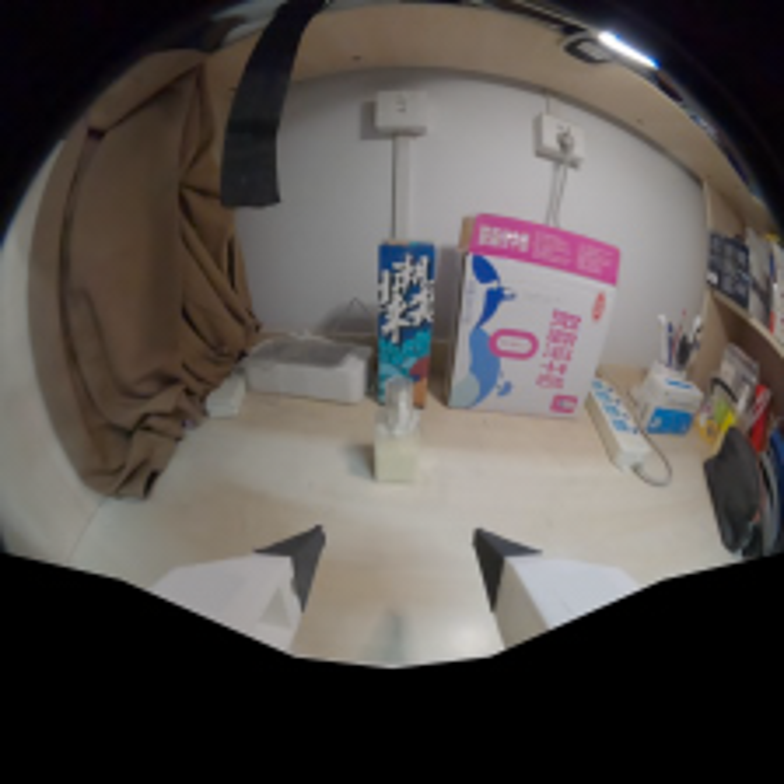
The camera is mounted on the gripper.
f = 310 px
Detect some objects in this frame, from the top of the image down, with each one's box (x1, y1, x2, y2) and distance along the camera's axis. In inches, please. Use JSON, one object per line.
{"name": "pink and white carton", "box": [448, 214, 620, 416], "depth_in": 13.7}
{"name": "blue and white box", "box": [378, 242, 434, 410], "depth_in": 13.7}
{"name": "white power strip", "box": [584, 378, 651, 472], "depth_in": 13.7}

